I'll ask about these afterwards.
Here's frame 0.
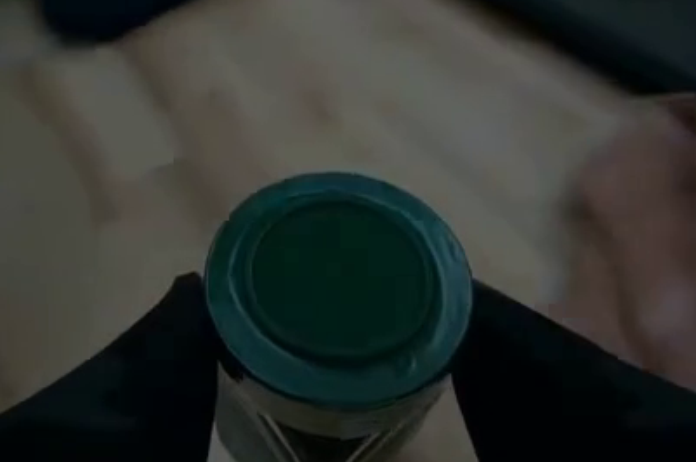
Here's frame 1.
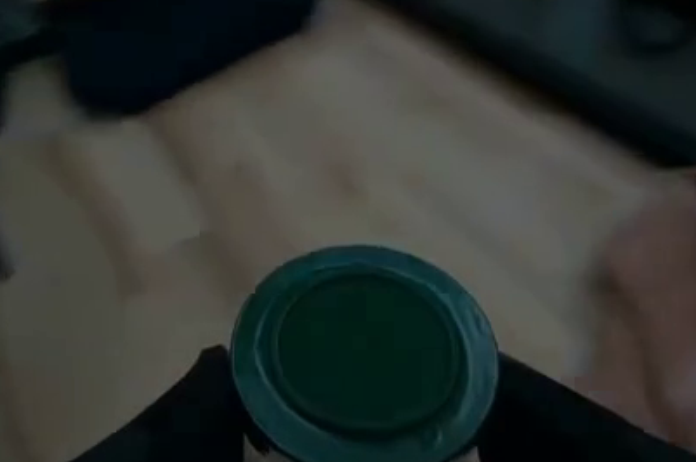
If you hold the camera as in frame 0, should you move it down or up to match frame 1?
up

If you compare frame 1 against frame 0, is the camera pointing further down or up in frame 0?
down

